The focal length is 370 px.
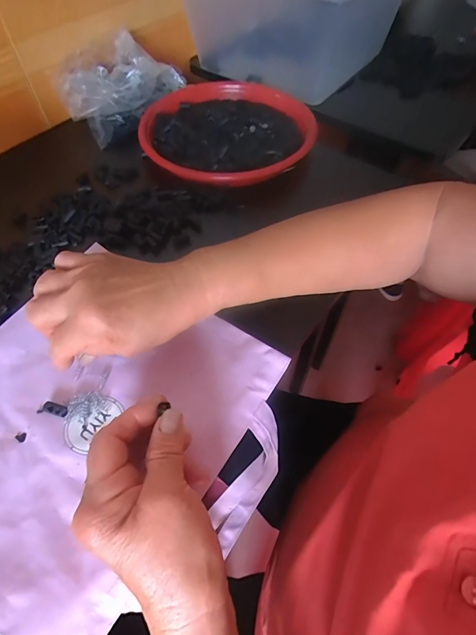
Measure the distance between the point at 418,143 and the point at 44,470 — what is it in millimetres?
709

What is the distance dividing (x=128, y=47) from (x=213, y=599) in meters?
0.647

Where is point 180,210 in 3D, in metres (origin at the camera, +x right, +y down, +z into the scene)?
(-0.069, -0.128, 0.440)

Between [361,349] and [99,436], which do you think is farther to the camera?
[361,349]

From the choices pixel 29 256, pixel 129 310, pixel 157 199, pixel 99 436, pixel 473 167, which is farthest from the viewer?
pixel 473 167

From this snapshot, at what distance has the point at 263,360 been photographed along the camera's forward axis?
1.060ft

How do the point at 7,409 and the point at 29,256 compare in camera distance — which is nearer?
the point at 7,409

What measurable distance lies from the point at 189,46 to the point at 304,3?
0.239 m

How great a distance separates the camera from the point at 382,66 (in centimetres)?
60.1

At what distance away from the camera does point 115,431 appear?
233mm

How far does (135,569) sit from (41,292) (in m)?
0.203

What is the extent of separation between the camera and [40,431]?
0.967 feet

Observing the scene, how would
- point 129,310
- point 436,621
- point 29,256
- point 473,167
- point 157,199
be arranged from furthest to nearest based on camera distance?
point 473,167 → point 157,199 → point 29,256 → point 129,310 → point 436,621

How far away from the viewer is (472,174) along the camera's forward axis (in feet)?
2.981

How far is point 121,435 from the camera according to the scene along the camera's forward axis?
23.3 centimetres

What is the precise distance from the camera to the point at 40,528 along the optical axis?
0.256m

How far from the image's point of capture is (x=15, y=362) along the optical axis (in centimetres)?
33.0

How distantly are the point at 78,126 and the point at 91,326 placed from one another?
1.411ft

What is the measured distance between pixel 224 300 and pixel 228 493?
200mm

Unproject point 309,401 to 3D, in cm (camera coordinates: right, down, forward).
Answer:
(10.7, 12.5, 54.9)

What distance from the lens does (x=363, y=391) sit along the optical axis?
1176 mm

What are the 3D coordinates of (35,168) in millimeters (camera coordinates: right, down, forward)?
(-299, -221, 543)
